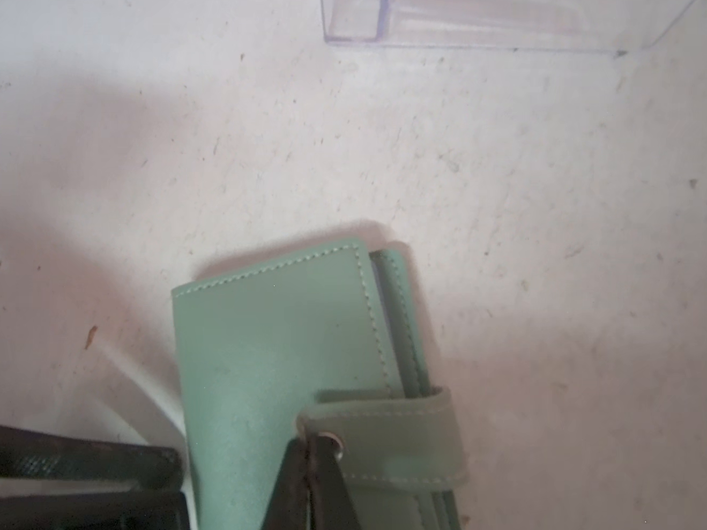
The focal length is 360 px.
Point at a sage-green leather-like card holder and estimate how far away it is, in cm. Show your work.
Pixel: (300, 355)
Endpoints: (186, 433), (451, 401)
Size in the image = sqrt((451 - 186)**2 + (433 - 401)**2) = 267 px
Physical size ~ 8.0 cm
Distance from the camera = focal length * physical size / size in the image = 360 * 8.0 / 267 = 10.8 cm
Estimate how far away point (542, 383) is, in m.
0.102
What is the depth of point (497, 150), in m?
0.114
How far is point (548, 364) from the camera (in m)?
0.102
